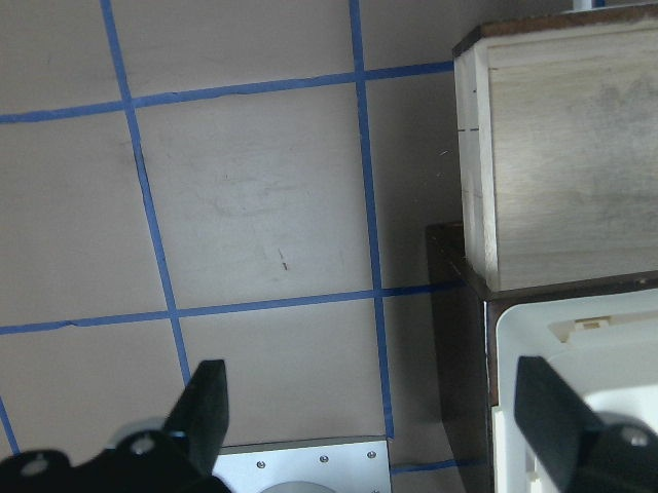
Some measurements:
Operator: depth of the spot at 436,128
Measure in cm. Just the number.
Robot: 49.7
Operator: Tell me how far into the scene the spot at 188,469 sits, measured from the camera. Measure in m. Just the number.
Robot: 0.089
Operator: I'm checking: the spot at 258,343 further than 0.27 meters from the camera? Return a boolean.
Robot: True
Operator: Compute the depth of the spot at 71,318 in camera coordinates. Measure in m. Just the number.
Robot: 0.544
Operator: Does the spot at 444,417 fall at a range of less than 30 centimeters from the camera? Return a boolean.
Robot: False
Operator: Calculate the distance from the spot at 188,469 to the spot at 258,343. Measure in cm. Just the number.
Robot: 47.1
